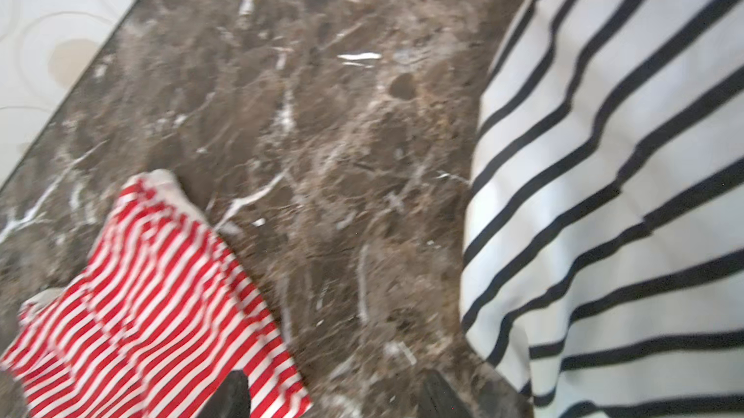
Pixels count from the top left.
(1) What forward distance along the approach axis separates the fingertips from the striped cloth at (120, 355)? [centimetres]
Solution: The approach depth from the fingertips to the striped cloth at (120, 355) is about 11.0 centimetres.
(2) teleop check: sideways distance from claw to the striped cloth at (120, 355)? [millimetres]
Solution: The left-right offset of the striped cloth at (120, 355) with respect to the end effector is 155 millimetres left.
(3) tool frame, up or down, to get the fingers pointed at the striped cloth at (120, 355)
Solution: To aim directly at the striped cloth at (120, 355), the end effector must shift, in its own frame, down.
